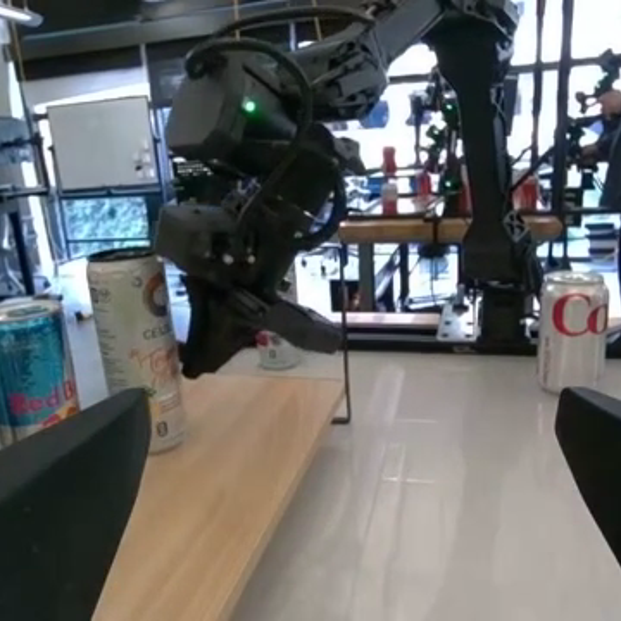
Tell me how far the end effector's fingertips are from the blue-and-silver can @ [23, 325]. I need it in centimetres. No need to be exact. 31 cm
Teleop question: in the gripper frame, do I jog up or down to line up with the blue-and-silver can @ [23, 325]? down
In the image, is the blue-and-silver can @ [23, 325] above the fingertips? yes
